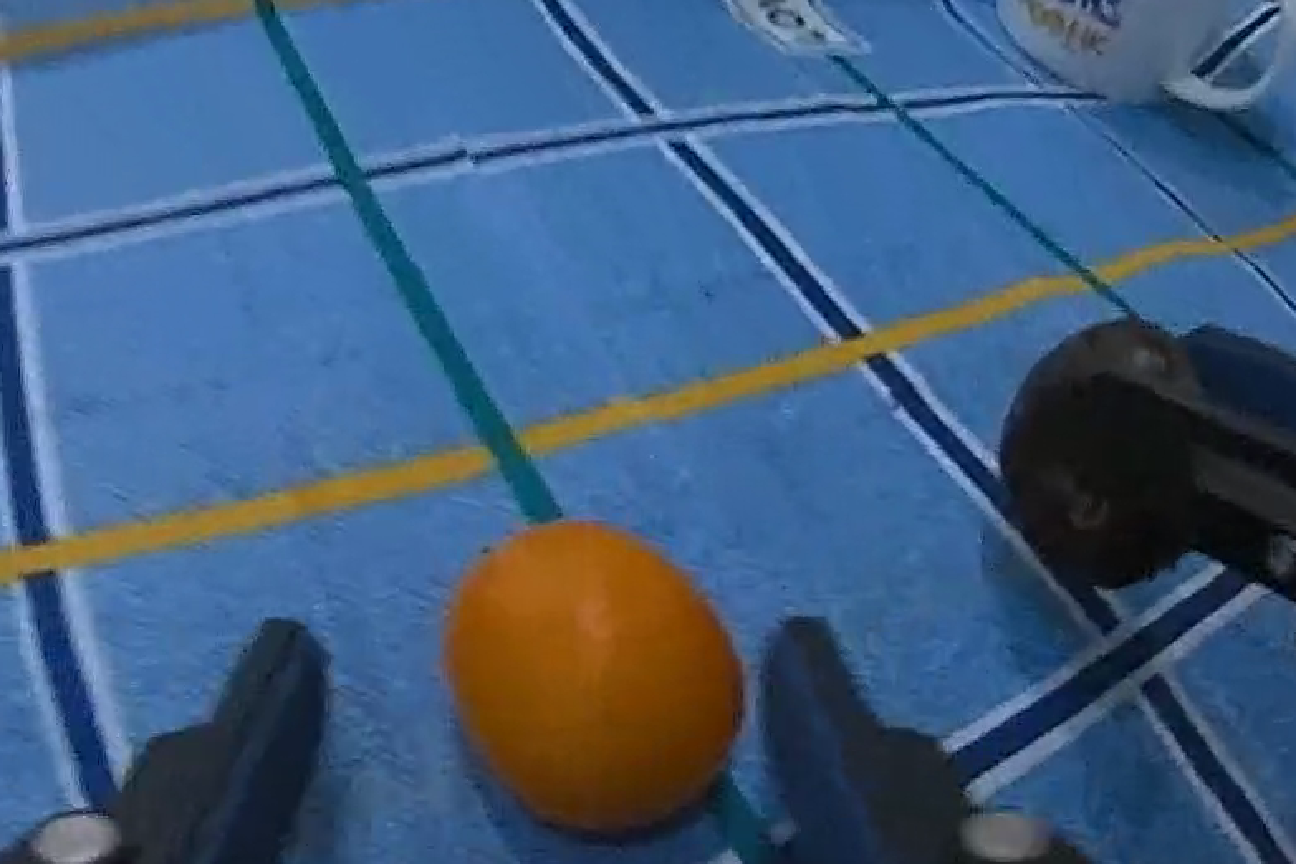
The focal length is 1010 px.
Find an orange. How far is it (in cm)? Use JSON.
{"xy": [595, 676], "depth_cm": 11.0}
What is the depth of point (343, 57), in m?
0.24
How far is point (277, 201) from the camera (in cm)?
20.2
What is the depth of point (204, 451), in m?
0.16
